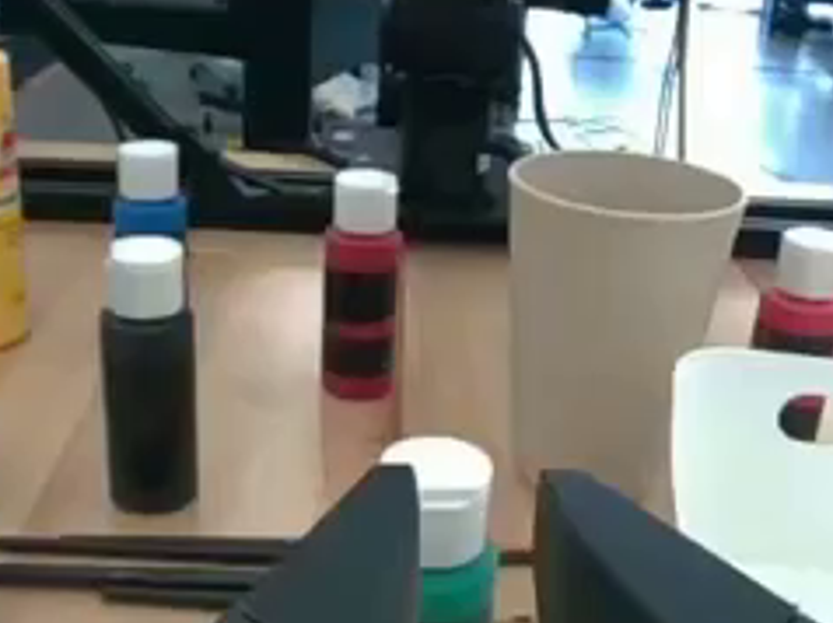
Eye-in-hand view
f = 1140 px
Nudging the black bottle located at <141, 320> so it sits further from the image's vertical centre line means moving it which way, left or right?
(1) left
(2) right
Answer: 1
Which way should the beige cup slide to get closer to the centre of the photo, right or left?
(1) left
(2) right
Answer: 1
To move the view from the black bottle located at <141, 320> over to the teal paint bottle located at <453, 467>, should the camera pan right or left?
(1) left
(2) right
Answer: 2
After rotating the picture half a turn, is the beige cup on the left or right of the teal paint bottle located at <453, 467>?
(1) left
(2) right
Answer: 1
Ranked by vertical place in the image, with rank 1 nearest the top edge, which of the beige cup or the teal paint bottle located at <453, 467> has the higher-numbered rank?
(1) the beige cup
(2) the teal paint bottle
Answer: 2
